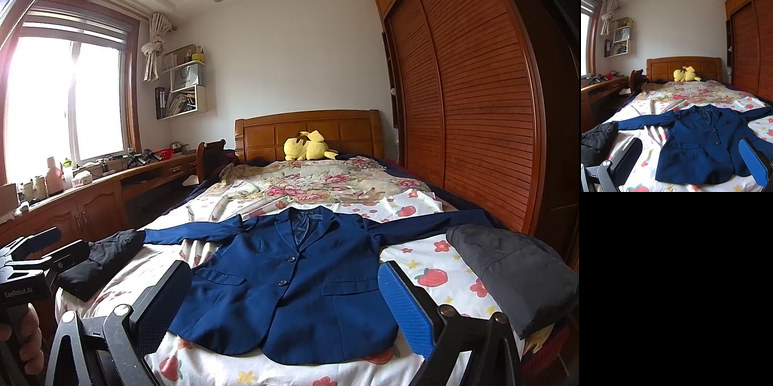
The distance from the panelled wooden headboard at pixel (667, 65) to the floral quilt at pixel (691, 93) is 0.93 meters.
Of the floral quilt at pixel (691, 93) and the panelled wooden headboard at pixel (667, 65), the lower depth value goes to the floral quilt.
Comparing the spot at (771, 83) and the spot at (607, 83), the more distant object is the spot at (607, 83).
